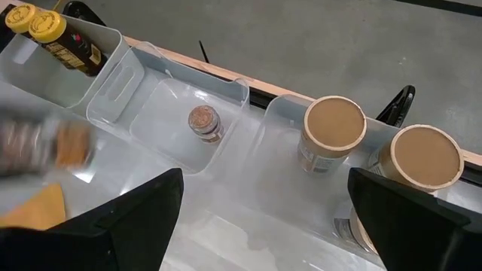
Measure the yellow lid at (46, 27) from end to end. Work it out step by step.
True span ~ 5.0 cm
Opposite edges: (36, 39), (58, 14)
Apparent span = sqrt((58 - 36)**2 + (39 - 14)**2) = 33 px
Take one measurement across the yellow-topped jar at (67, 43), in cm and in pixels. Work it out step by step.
True span ~ 5.5 cm
Opposite edges: (56, 57), (78, 31)
Apparent span = sqrt((78 - 56)**2 + (57 - 31)**2) = 34 px
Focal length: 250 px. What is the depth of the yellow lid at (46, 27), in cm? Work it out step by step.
Distance from the camera = focal length * true span / apparent span = 250 * 5.0 / 33 = 37.9 cm
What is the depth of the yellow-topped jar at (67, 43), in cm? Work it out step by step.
Distance from the camera = focal length * true span / apparent span = 250 * 5.5 / 34 = 40.4 cm
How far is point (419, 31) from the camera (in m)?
1.29
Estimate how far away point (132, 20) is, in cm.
163.8
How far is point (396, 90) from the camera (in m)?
1.20
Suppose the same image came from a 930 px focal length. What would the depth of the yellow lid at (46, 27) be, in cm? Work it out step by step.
Distance from the camera = focal length * true span / apparent span = 930 * 5.0 / 33 = 140.9 cm
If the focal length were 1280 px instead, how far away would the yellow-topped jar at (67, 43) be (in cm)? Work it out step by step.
Distance from the camera = focal length * true span / apparent span = 1280 * 5.5 / 34 = 207.1 cm
